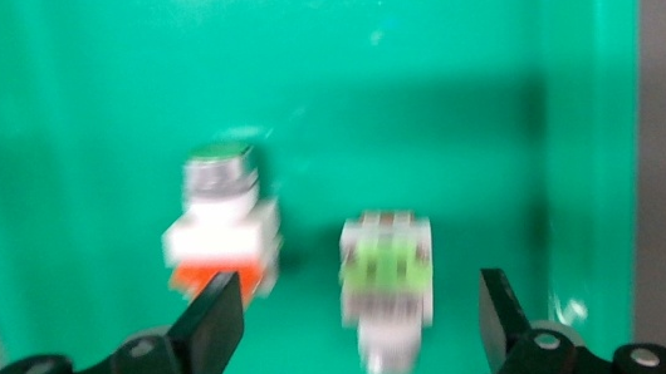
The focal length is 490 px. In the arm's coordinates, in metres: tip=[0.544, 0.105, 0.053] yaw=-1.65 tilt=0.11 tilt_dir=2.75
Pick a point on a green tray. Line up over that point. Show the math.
Green tray: at (406, 13)
Going straight down, the gripper lands at: (369, 261)
Error right in the picture ≈ 0.017 m
Error up in the picture ≈ 0.100 m
Picture right, in the arm's axes = (cos(yaw), sin(yaw)) = (cos(-1.65), sin(-1.65)) = (-0.079, -0.997)
Picture up, in the arm's axes = (-sin(yaw), cos(yaw)) = (0.997, -0.079)
Move = error right · picture right + error up · picture up = 0.017 · (-0.079, -0.997) + 0.100 · (0.997, -0.079) = (0.098, -0.025) m
Target = tip + move = (0.544, 0.105) + (0.098, -0.025) = (0.642, 0.080) m
Distance to move = √(0.098² + (-0.025)²) = 0.101 m
Lined up to begin with (within 0.02 m)? 0.101 ≥ 0.02, so no
